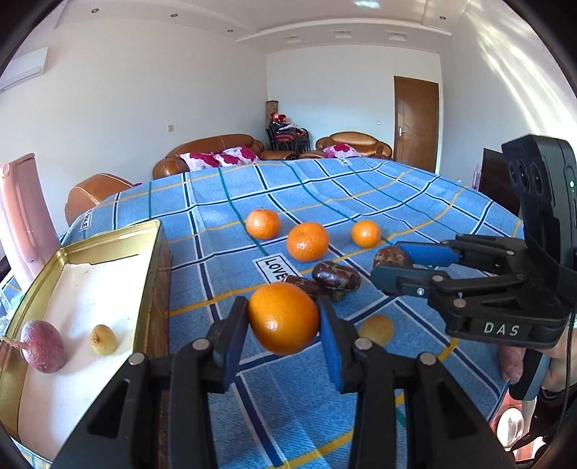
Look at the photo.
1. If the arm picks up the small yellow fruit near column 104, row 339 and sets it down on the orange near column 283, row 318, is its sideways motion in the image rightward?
Yes.
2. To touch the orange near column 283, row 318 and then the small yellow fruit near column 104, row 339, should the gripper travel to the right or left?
Left.
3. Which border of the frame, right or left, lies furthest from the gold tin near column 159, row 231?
Right.
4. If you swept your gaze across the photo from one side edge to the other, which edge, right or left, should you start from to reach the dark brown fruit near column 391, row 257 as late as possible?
Left.
